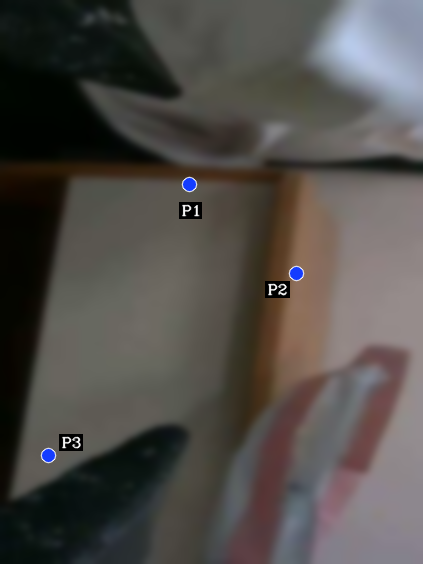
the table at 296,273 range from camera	370 mm
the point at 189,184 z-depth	371 mm
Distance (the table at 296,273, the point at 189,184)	105 mm
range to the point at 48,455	395 mm
